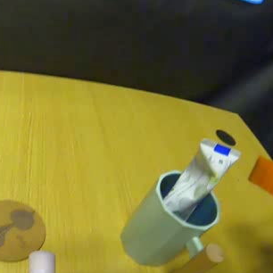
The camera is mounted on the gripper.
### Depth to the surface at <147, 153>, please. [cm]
50.5 cm.

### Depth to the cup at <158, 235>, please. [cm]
28.0 cm.

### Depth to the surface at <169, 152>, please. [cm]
53.8 cm.

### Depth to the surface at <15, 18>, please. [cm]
49.4 cm.

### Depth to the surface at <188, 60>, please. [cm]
69.6 cm.

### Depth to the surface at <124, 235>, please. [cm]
32.3 cm.

